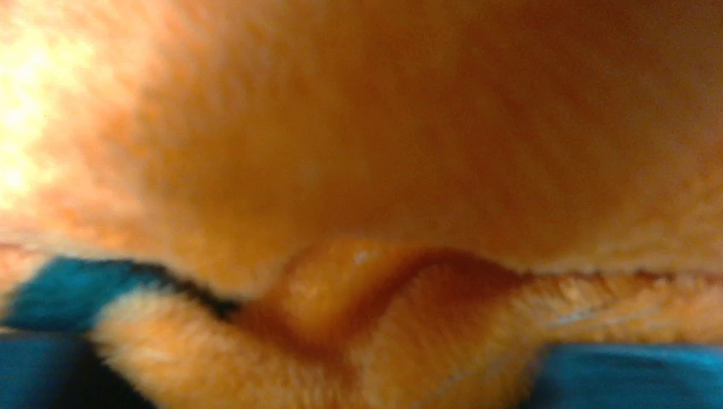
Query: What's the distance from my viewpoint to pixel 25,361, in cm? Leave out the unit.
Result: 3.8
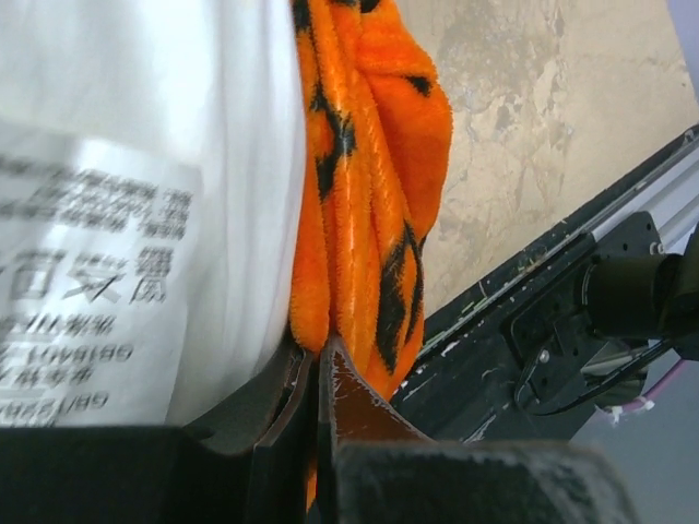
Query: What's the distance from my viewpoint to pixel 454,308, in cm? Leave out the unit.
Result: 31.9
